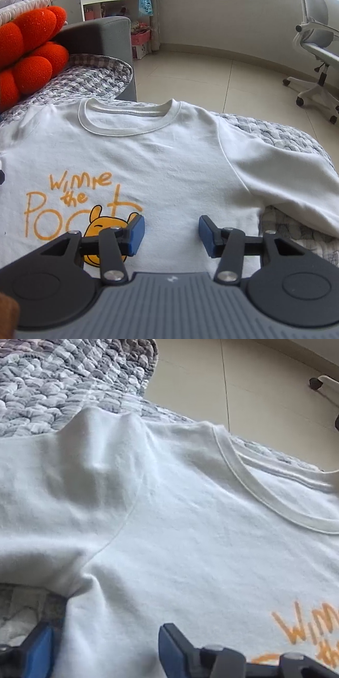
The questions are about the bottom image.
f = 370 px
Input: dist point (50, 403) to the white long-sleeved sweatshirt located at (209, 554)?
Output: 17.6 cm
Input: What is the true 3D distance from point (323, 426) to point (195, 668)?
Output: 154.2 cm
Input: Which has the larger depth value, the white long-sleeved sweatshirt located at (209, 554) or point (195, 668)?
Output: the white long-sleeved sweatshirt located at (209, 554)
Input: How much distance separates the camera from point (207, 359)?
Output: 148.6 cm
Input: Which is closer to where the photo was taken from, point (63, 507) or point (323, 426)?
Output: point (63, 507)
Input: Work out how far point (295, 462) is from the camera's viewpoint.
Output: 35.7 cm
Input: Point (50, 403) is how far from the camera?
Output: 28.2 cm
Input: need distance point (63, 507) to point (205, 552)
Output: 8.6 cm
